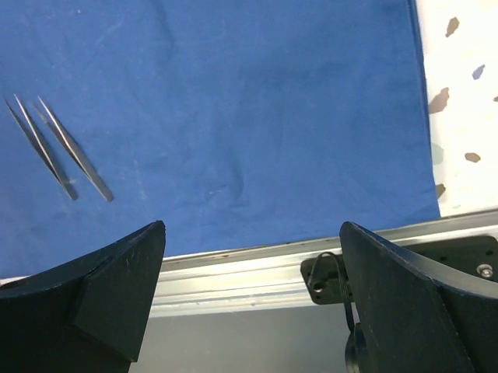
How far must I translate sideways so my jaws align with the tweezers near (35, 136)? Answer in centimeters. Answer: 24.2 cm left, approximately.
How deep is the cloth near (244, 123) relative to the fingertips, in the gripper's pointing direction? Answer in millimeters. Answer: 146 mm.
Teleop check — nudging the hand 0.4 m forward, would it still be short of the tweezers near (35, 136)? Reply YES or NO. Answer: NO.
